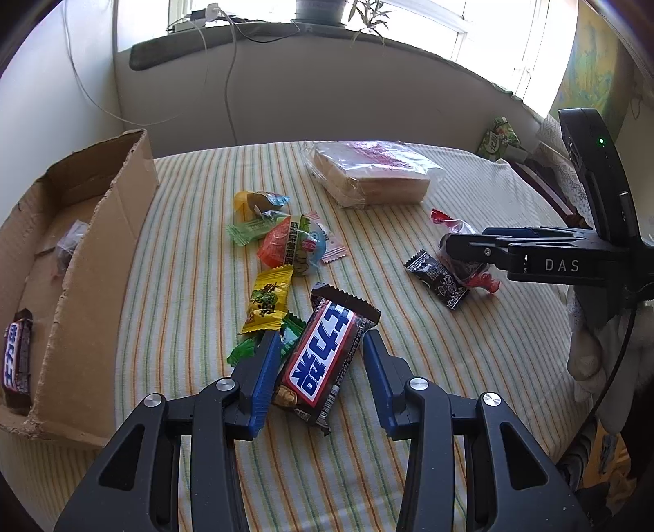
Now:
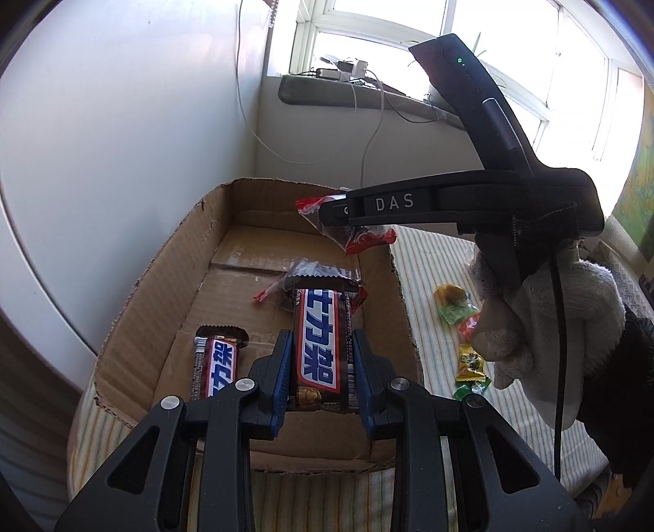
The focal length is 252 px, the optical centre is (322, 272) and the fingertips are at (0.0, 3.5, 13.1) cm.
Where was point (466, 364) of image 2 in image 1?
[254, 303]
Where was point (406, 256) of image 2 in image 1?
[212, 177]
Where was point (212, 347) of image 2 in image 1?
[10, 329]
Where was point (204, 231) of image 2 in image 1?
[24, 228]
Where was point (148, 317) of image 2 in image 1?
out of view
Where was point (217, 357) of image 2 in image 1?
[10, 338]
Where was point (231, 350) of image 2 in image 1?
[16, 329]
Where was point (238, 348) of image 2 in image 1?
[23, 325]
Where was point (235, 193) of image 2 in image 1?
[52, 181]
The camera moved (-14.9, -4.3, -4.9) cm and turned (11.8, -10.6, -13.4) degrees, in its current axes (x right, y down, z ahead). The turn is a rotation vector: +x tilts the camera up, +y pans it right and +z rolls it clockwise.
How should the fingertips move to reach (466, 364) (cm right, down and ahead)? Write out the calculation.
In image 1: (254, 303)
Lens distortion: too large to triangulate
Depth by eye ≈ 18.8 cm
Right of the camera ≈ 12.9 cm
Down from the camera ≈ 8.2 cm
Offset = (right, down, depth) − fingertips = (12.9, 8.2, 18.8) − (0.0, 3.5, 13.1) = (12.9, 4.7, 5.7) cm
Would the fingertips close on that exact spot? no
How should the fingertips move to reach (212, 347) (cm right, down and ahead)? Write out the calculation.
In image 1: (10, 329)
Lens distortion: too large to triangulate
Depth by eye ≈ 14.9 cm
Right of the camera ≈ -7.2 cm
Down from the camera ≈ 4.9 cm
Offset = (right, down, depth) − fingertips = (-7.2, 4.9, 14.9) − (0.0, 3.5, 13.1) = (-7.2, 1.4, 1.8) cm
Would the fingertips close on that exact spot? no
